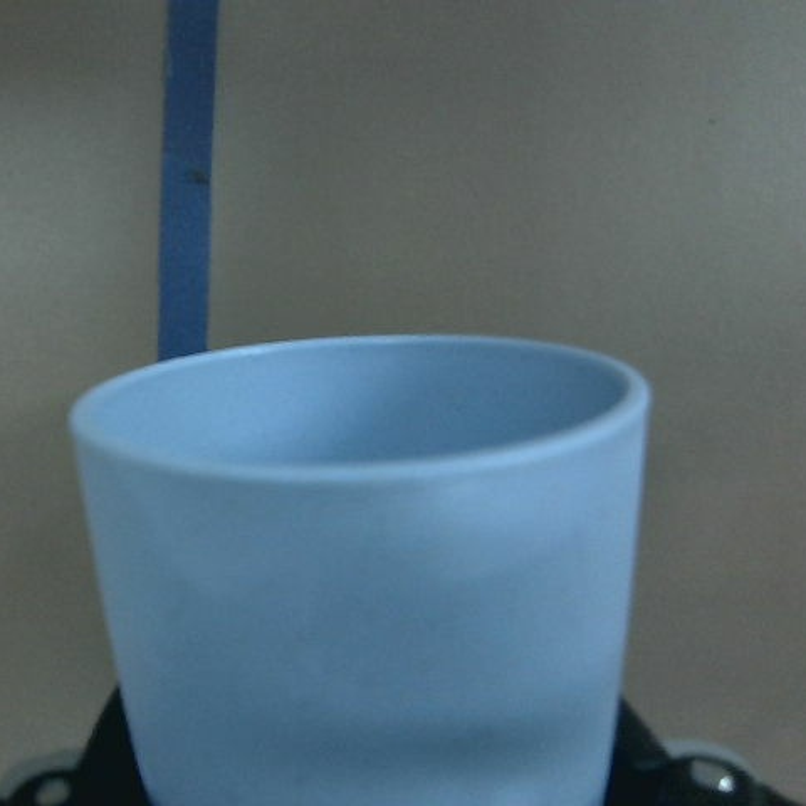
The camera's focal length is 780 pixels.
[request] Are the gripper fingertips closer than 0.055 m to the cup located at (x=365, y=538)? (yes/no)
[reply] no
